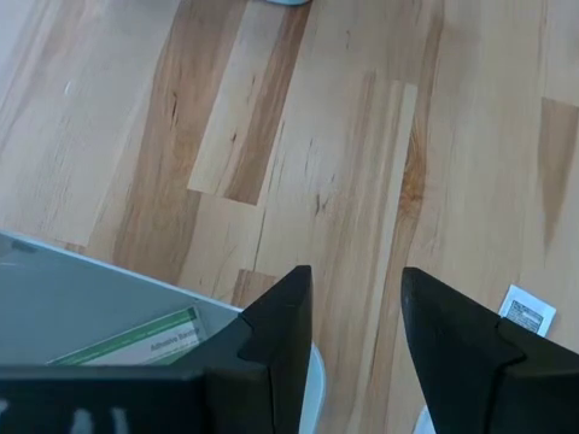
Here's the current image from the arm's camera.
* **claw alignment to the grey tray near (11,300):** left 18cm, down 6cm
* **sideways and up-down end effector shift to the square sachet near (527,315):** right 12cm, down 8cm
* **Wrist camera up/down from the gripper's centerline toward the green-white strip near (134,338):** down
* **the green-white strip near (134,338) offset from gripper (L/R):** left 12cm
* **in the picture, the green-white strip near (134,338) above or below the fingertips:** below
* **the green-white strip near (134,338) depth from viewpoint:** 21cm
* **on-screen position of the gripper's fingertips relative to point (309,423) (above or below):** above
